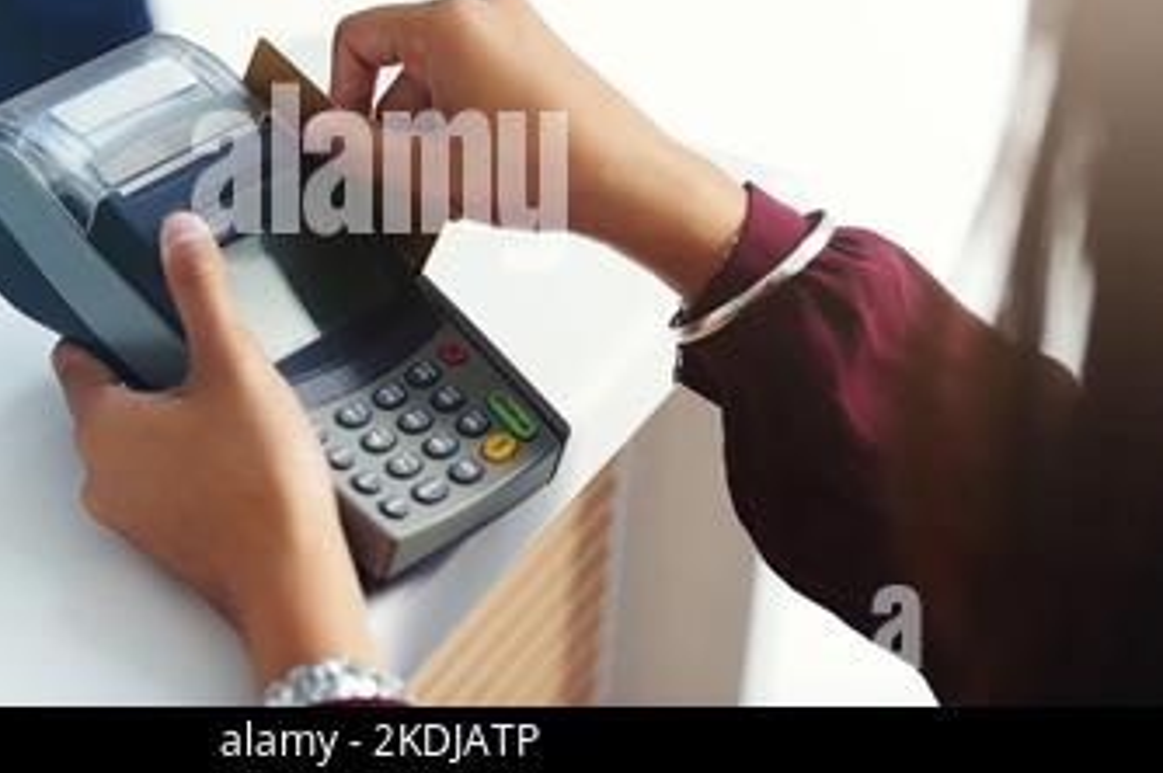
- What would you say the width of the card reader terminal is?
- 0.071 m
- What's the distance to the card reader terminal from the camera position?
- 0.819 m
